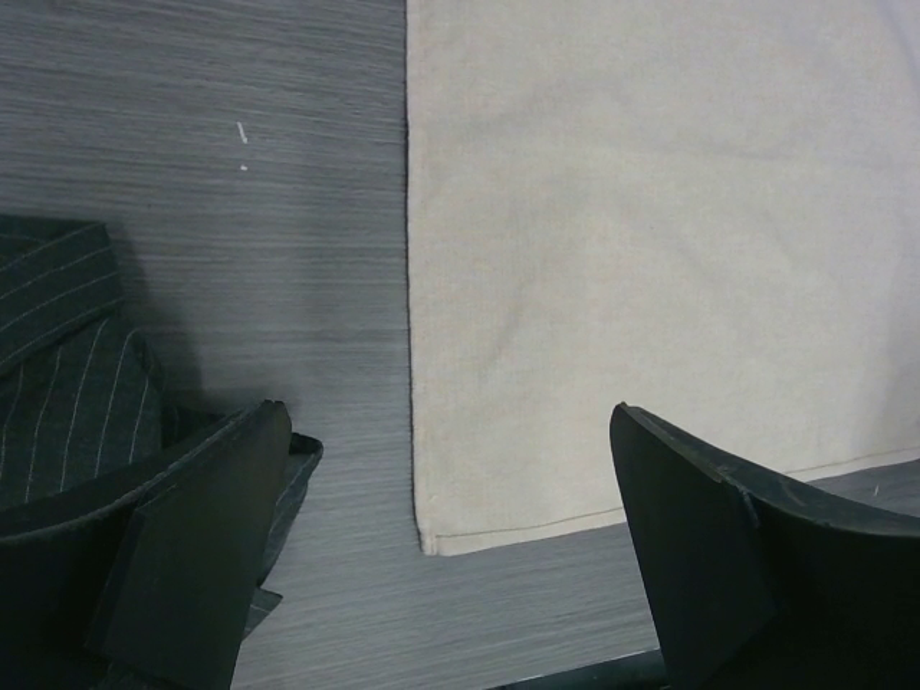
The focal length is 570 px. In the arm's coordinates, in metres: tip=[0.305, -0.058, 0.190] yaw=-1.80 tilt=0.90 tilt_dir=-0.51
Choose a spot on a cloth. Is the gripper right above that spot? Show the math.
Cloth: at (666, 200)
Going straight down, the gripper lands at: (347, 372)
Offset right in the picture ≈ 0.213 m
Offset up in the picture ≈ 0.111 m
Picture right, in the arm's axes = (cos(yaw), sin(yaw)) = (cos(-1.80), sin(-1.80)) = (-0.227, -0.974)
Picture up, in the arm's axes = (-sin(yaw), cos(yaw)) = (0.974, -0.227)
Move = offset right * picture right + offset up * picture up = 0.213 * (-0.227, -0.974) + 0.111 * (0.974, -0.227) = (0.060, -0.233) m
Target = tip + move = (0.305, -0.058) + (0.060, -0.233) = (0.365, -0.291) m
Length of the move = sqrt(0.060^2 + (-0.233)^2) = 0.241 m
Lined up (within 0.02 m)? 0.241 >= 0.02, so no
